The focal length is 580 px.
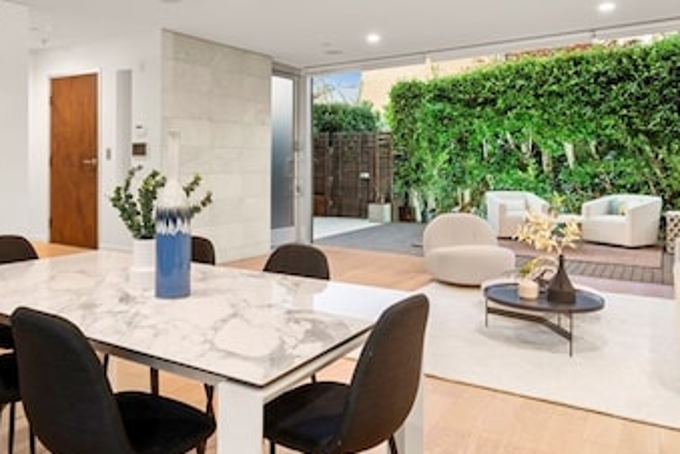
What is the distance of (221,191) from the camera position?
255 inches

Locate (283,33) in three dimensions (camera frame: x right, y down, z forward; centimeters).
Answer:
(-60, -202, 579)

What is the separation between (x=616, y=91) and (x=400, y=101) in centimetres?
314

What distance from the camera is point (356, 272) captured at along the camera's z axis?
605 centimetres

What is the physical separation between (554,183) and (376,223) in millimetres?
2833

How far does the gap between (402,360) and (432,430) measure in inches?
51.1

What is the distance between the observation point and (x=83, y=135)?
647cm

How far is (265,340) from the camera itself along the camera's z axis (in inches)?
62.5

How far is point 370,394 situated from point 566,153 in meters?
8.08

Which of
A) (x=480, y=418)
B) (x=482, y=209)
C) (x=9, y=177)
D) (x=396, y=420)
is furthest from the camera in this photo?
(x=482, y=209)

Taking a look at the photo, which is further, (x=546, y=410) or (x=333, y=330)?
(x=546, y=410)

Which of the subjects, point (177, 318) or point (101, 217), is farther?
point (101, 217)

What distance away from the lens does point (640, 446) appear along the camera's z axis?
8.85ft

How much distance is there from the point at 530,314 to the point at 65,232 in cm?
539

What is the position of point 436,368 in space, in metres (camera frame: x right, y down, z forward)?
(0.53, 0.80, 3.51)

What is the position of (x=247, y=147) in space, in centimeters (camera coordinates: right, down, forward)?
(-114, -98, 684)

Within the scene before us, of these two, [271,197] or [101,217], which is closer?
[101,217]

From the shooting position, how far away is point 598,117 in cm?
839

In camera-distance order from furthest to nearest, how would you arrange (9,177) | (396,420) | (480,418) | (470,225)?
(470,225)
(9,177)
(480,418)
(396,420)

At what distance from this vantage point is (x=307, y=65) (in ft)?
25.1

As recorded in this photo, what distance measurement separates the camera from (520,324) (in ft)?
14.2

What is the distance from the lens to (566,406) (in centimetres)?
307

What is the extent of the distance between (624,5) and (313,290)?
425 centimetres
